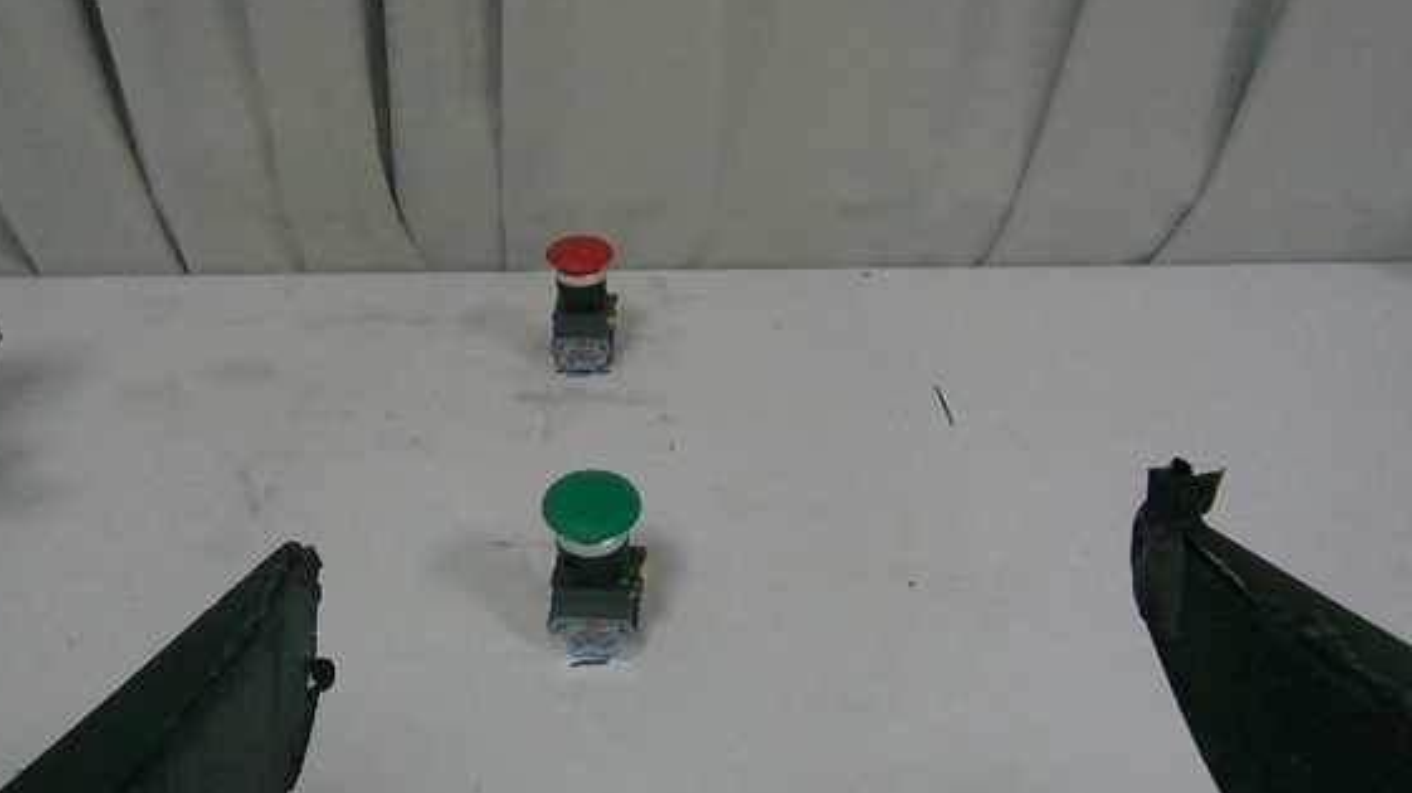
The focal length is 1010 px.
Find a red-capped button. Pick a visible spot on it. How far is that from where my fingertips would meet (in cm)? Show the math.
Where the fingertips would meet: pixel (686, 547), depth ~ 10.0 cm
Red-capped button: pixel (582, 253), depth ~ 57.6 cm
Ahead = object depth - fingertip depth = 57.6 - 10.0 = 47.6 cm
Right of the fingertips ~ -2.2 cm
Down from the fingertips ~ -6.2 cm
Distance = sqrt(ahead**2 + right**2 + down**2) = sqrt(47.6**2 + (-2.2)**2 + (-6.2)**2) = 48.1 cm
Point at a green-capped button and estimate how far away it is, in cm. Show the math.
Location: (592, 504)
Edges: (544, 508), (640, 508)
Size in pixels = 640 - 544 = 96 px
Real size ~ 3.7 cm
Depth = focal length * real size / size in pixels = 1010 * 3.7 / 96 = 38.9 cm
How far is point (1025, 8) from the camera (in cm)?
58.5
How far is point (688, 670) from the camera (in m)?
0.414
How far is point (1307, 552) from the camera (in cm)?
46.6
